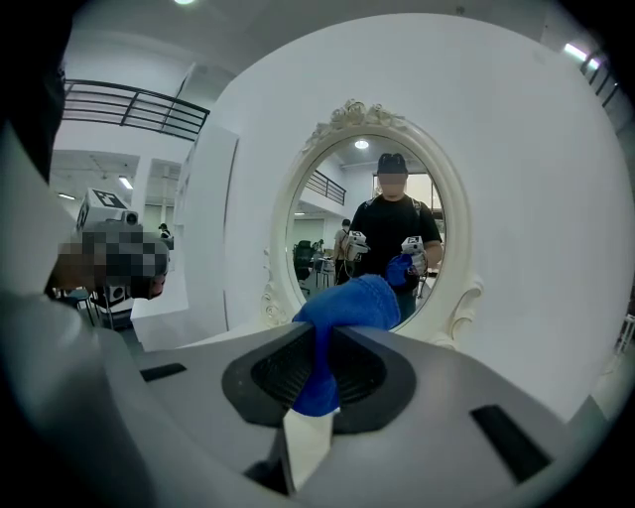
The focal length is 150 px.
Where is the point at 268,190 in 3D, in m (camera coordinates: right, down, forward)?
(-0.218, -0.255, 0.586)

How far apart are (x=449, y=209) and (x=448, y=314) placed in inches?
7.97

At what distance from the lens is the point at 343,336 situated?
8.5cm

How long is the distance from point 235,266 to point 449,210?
0.942 meters

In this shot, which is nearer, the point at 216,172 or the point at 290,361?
the point at 290,361

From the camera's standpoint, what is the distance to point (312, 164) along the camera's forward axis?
0.437 m

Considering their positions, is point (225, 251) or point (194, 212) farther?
point (225, 251)

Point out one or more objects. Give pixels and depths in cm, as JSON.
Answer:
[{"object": "cloth", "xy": [341, 318], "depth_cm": 9.9}]

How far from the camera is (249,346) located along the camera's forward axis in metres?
0.065

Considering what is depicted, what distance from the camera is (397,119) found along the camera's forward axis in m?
0.254

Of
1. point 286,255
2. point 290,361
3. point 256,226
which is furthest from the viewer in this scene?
point 256,226

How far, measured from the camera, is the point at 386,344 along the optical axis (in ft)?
0.224

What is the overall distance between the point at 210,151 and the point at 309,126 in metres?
0.725

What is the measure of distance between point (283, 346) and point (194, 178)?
1.051 m

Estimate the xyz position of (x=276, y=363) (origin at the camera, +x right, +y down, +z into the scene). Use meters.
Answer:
(-0.022, 0.057, 0.064)

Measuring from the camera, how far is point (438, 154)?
22.2 cm

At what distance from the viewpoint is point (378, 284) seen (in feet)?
0.376

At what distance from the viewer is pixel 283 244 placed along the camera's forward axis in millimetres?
512
